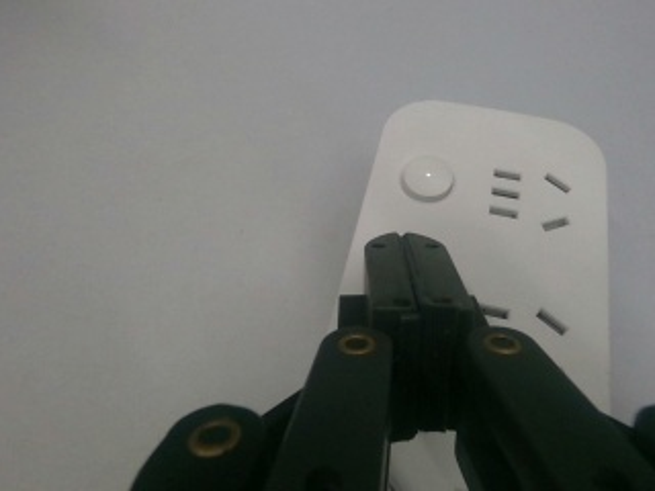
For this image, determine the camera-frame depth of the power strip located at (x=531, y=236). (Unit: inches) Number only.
4.5
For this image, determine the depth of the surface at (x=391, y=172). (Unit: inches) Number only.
5.0
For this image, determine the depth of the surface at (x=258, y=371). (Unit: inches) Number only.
5.4
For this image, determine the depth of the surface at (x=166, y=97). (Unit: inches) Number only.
7.5
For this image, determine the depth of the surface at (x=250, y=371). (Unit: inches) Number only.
5.4
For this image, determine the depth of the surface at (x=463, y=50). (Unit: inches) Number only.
7.7
